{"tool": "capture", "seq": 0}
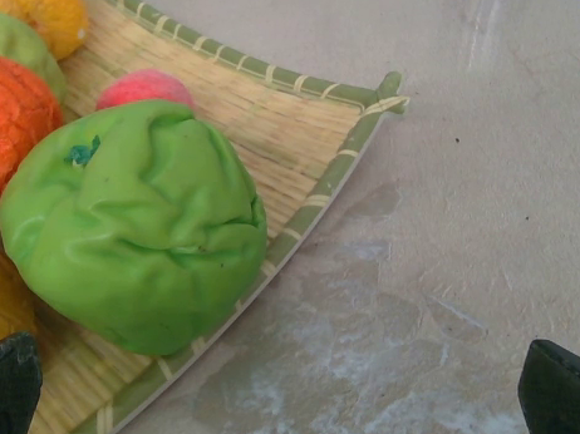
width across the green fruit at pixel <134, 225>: 71 mm
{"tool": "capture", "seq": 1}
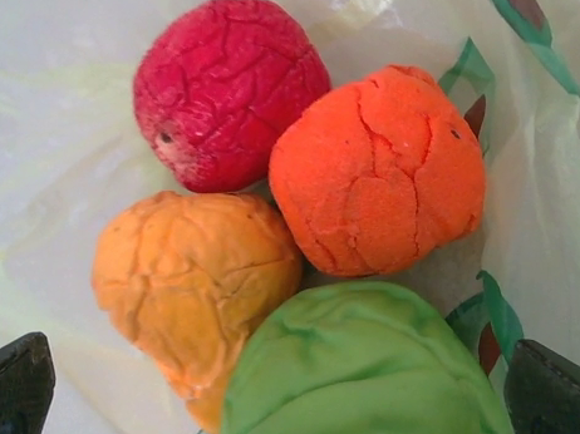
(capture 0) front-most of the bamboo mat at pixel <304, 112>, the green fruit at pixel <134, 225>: the green fruit
